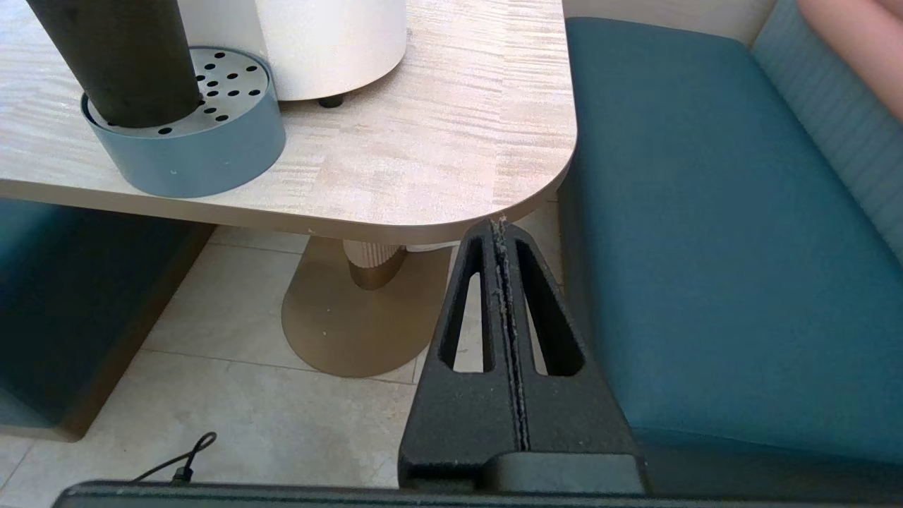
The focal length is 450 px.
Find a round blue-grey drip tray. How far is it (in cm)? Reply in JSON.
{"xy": [192, 157], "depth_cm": 28.1}
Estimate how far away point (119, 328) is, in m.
0.858
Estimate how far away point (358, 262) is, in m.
1.023
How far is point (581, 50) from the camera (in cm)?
103.0
